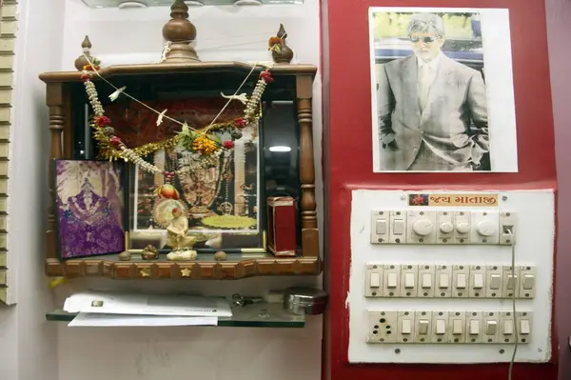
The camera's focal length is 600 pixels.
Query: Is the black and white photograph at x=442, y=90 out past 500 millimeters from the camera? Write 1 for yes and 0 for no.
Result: 1
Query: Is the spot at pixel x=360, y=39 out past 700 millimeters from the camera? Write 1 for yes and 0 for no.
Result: 1
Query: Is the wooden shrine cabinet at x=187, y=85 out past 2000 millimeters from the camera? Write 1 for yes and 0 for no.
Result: 0
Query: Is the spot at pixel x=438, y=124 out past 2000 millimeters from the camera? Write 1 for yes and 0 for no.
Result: 0
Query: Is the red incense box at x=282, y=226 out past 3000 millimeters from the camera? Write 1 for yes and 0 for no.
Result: 0
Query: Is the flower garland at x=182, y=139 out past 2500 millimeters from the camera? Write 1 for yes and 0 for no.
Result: 0
